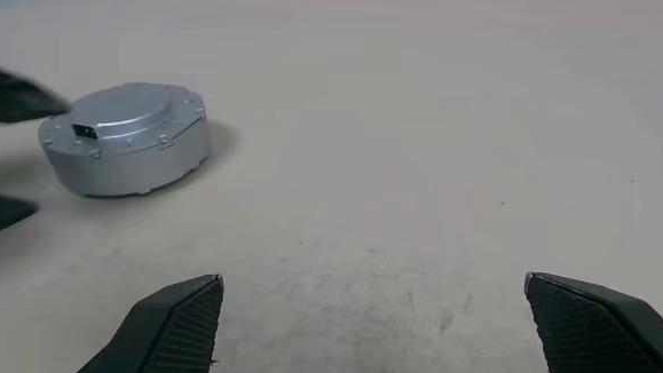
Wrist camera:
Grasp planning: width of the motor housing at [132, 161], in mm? Approx. 85 millimeters
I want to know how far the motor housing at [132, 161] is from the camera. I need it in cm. Approx. 23.3 centimeters
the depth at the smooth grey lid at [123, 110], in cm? Approx. 24.1 centimeters
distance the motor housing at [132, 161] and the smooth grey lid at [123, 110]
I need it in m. Approx. 0.031 meters
